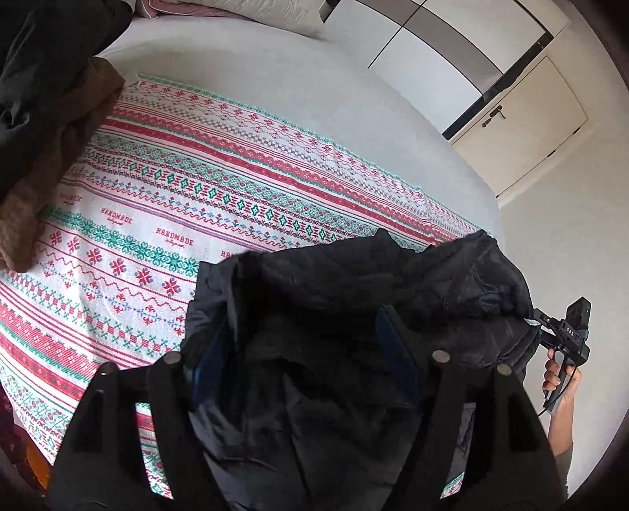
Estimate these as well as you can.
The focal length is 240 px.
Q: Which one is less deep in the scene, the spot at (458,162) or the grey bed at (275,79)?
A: grey bed at (275,79)
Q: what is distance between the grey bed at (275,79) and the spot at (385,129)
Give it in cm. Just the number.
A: 33.7
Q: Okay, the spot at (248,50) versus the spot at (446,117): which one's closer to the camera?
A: spot at (248,50)
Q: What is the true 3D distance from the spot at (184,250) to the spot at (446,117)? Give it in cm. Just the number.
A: 223.4
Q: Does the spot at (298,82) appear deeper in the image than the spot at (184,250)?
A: yes
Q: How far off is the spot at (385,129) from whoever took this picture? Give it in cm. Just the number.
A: 60.6
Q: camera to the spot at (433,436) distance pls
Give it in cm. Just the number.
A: 4.2
